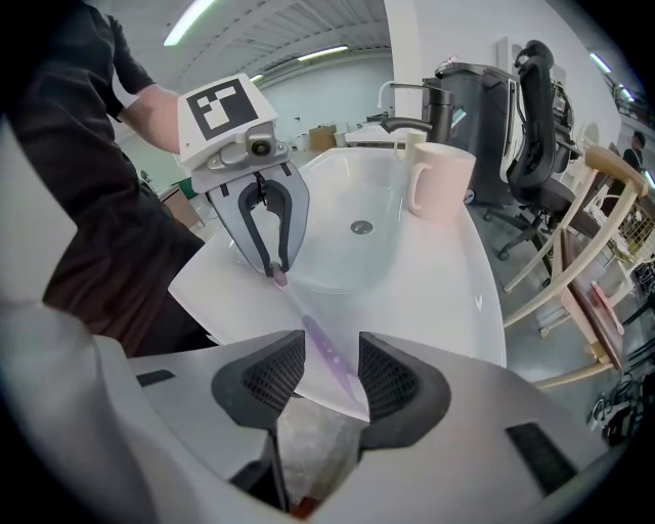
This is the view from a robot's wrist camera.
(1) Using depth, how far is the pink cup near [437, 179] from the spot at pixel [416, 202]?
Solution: 42 millimeters.
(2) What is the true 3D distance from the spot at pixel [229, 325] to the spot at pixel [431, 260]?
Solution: 229 millimeters.
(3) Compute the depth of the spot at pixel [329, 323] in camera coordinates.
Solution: 132 millimeters.
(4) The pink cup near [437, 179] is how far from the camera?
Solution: 151 millimeters.
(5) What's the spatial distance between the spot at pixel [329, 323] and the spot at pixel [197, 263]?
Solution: 232 millimeters.
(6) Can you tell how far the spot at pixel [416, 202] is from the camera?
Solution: 186 millimeters.
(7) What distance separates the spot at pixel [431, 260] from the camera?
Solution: 153 millimeters.
